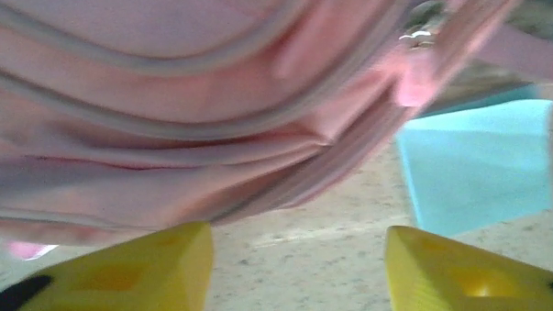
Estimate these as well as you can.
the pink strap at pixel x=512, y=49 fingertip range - 0.171 m.
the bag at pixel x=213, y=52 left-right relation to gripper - Left.
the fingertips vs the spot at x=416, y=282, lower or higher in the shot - Higher.
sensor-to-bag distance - 0.111 m.
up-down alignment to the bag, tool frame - Up: 0.039 m.
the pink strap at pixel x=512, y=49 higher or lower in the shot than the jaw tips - Higher.
